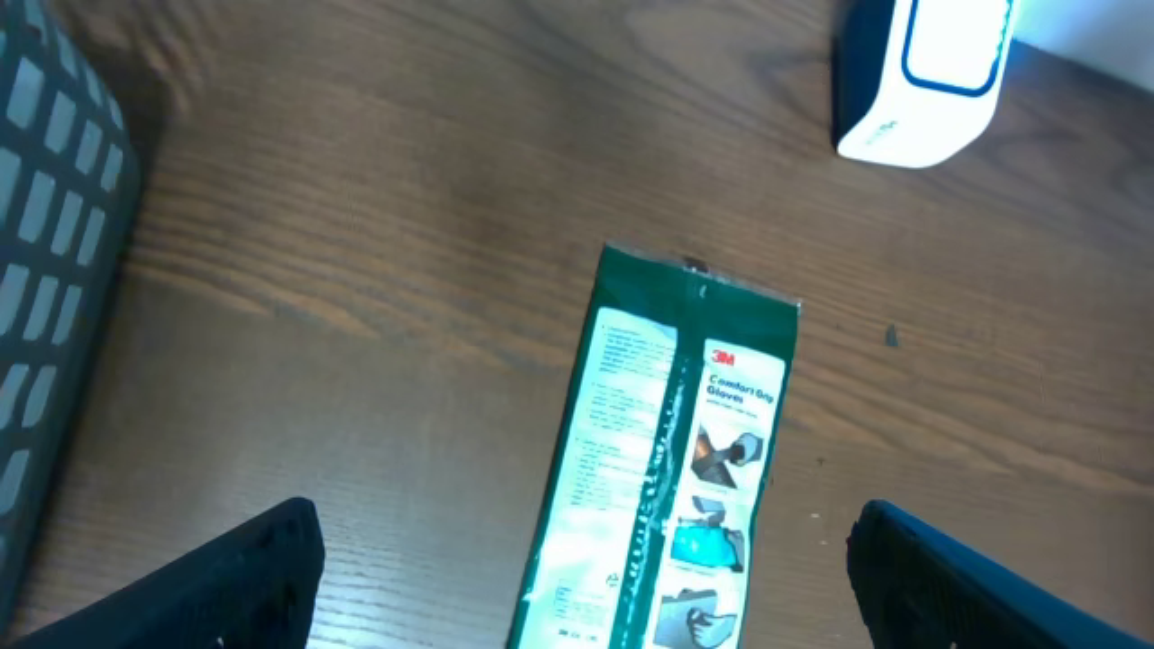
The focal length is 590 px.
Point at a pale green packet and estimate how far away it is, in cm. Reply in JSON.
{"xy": [635, 583], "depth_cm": 33.8}
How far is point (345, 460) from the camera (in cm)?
32.5
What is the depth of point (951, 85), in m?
0.375
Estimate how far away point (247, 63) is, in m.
0.343
